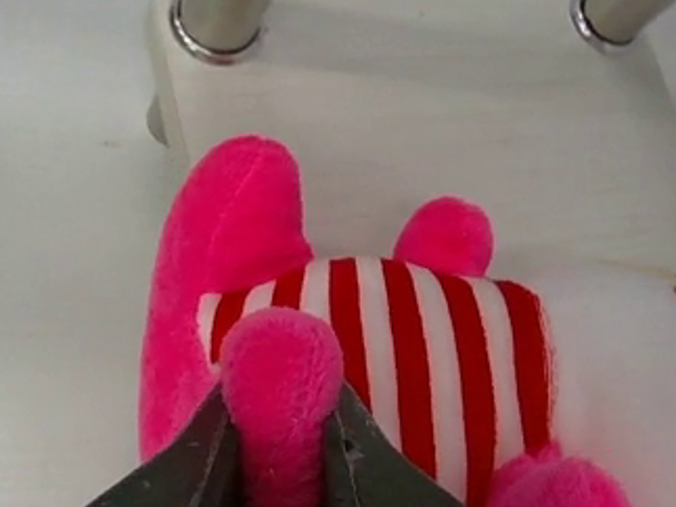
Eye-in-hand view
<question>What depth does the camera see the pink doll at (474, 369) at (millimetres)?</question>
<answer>173mm</answer>
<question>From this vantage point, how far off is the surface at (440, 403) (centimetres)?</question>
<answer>16.8cm</answer>
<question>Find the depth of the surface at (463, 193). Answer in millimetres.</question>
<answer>277mm</answer>
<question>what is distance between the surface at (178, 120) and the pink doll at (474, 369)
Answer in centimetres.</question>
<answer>12.6cm</answer>
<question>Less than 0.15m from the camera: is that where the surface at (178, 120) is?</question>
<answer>no</answer>
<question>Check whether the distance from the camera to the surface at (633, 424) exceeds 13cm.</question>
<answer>yes</answer>
